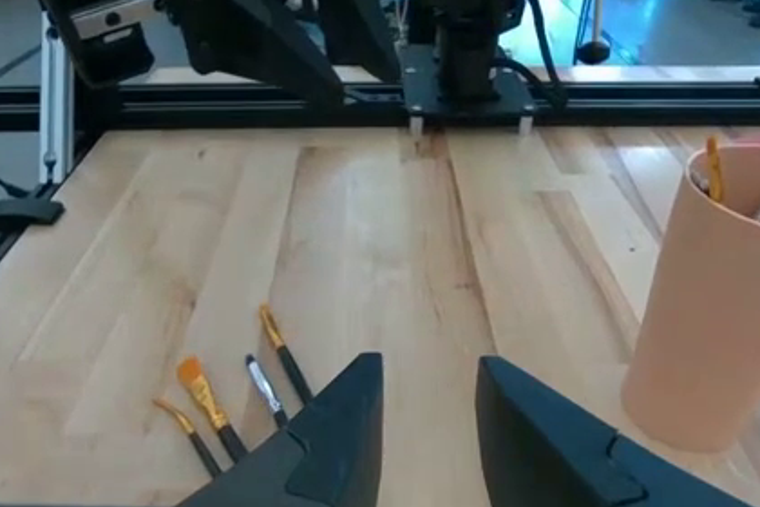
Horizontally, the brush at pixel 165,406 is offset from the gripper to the left.
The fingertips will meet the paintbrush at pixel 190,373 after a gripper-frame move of 12 cm left, 9 cm down and 19 cm forward.
